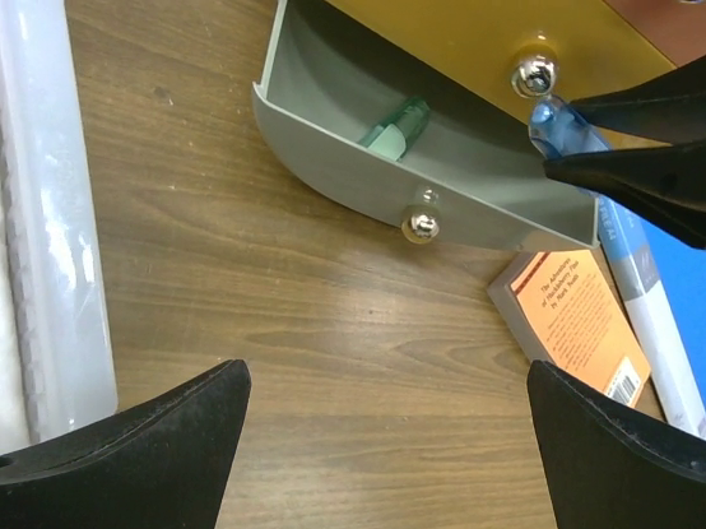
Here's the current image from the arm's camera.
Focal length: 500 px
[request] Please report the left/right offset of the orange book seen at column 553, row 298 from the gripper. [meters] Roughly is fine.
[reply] Relative to the jaws, the side-to-side position of the orange book seen at column 553, row 298 is 0.12 meters to the right.
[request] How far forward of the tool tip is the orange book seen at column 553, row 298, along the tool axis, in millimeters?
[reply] Moving straight along its axis, the tool tip reaches the level of the orange book seen at column 553, row 298 after 181 millimeters.
